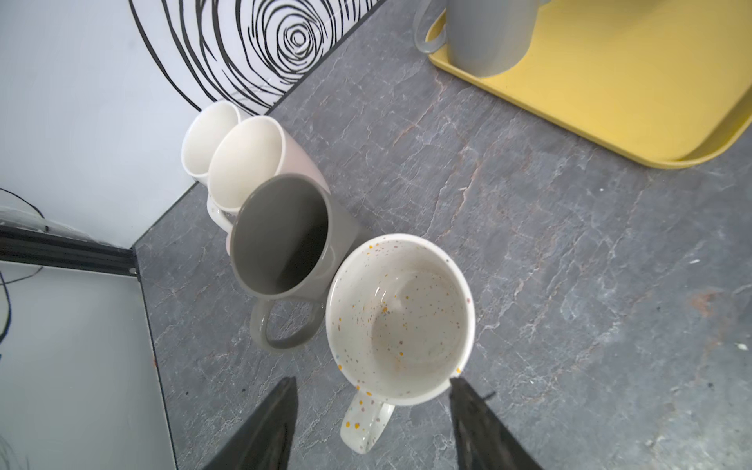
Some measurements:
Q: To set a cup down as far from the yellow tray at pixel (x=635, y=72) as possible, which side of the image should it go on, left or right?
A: Left
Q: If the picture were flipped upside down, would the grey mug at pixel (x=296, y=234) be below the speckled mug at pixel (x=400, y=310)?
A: Yes
